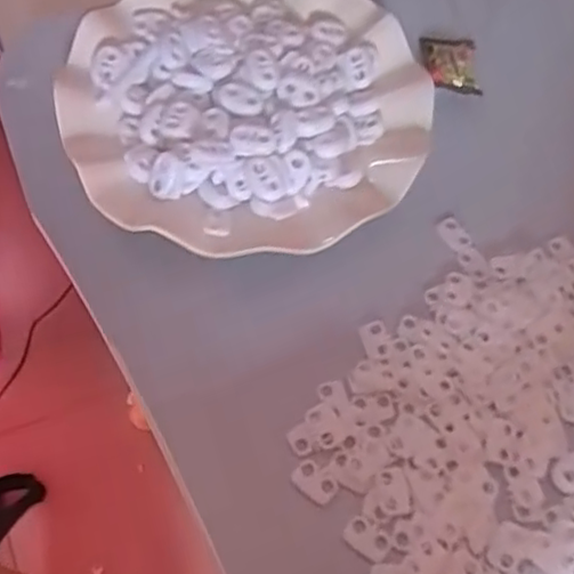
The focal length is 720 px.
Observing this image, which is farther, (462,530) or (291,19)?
(291,19)

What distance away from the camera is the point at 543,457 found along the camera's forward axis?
301 mm

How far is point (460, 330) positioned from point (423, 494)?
7.4cm

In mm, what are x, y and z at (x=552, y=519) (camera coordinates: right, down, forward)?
(106, 93, 292)

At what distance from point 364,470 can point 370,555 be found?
31 mm

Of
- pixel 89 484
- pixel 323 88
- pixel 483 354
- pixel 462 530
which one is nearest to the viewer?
pixel 462 530

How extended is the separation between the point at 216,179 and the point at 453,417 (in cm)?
15.0

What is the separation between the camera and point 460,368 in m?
0.315

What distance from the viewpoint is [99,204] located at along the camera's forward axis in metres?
0.331

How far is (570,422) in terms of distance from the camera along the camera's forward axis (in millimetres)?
310

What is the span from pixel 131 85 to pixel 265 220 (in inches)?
4.05

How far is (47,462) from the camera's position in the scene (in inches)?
40.73

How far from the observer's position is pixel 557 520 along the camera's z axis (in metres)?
0.290

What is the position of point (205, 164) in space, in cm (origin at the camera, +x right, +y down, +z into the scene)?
(-3.7, -5.6, 33.2)

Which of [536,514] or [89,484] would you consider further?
[89,484]

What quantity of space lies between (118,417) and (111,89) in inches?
30.19

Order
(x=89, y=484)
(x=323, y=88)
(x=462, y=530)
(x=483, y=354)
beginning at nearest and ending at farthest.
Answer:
(x=462, y=530) < (x=483, y=354) < (x=323, y=88) < (x=89, y=484)

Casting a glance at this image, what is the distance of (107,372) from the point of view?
3.524 ft

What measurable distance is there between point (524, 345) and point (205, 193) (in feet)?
0.523

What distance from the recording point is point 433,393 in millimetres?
312

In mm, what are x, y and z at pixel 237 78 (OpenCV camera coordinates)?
(-24, -102, 348)

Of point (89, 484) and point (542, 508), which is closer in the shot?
point (542, 508)

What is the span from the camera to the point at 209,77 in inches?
14.00
